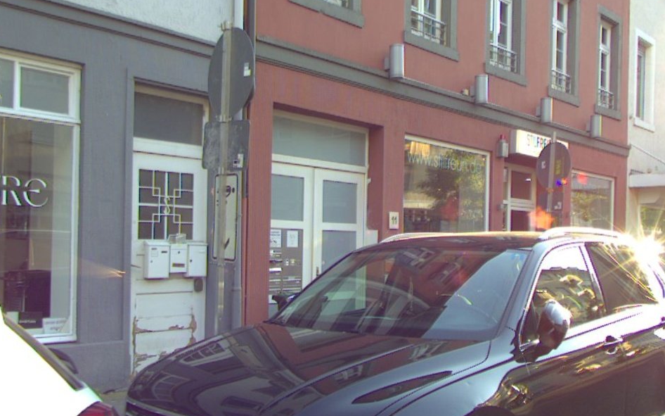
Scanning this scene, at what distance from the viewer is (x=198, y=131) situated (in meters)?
8.02

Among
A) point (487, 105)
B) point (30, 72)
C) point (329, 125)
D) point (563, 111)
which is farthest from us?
point (563, 111)

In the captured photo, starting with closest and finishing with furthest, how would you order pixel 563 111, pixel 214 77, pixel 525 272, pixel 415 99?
pixel 525 272 < pixel 214 77 < pixel 415 99 < pixel 563 111

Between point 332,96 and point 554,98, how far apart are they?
6.37 metres

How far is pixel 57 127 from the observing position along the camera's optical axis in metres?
6.84

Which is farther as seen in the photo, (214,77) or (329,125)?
(329,125)

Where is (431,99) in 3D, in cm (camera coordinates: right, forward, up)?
(146, 1075, 155)

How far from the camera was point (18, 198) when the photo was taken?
6.05m

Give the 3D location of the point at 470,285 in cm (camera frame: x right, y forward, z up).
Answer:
(109, 568, -60)

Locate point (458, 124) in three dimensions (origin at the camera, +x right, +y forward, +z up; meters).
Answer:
(1.96, 11.35, 1.27)

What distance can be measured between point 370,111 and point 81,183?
14.5ft

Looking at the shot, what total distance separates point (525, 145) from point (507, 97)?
0.87 meters

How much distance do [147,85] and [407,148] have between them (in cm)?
442

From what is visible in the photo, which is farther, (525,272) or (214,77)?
(214,77)

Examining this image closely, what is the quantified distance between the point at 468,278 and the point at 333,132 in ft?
14.5

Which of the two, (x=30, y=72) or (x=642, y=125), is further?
(x=642, y=125)

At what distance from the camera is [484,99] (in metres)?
11.6

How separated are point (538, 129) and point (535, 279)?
990 cm

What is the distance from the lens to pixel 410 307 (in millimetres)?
4195

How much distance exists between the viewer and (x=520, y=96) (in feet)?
42.3

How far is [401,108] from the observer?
10.2 metres

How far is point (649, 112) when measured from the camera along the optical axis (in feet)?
59.9

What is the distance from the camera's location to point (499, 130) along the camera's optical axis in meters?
12.3
